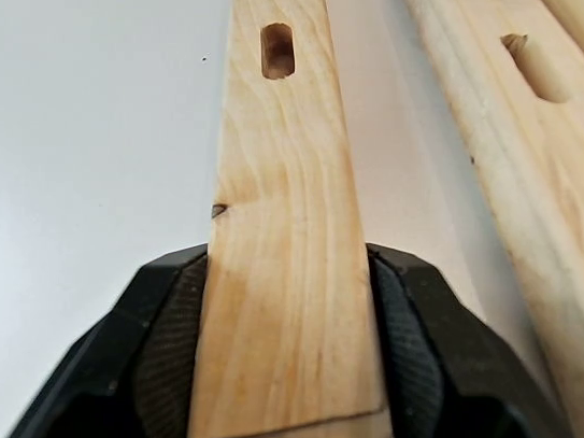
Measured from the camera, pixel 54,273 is 108 millimetres away.
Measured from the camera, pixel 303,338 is 69 millimetres away.
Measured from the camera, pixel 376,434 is 60 millimetres away.
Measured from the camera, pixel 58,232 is 114 millimetres away.
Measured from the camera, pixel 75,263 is 109 millimetres away.
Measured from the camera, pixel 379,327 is 74 millimetres away.
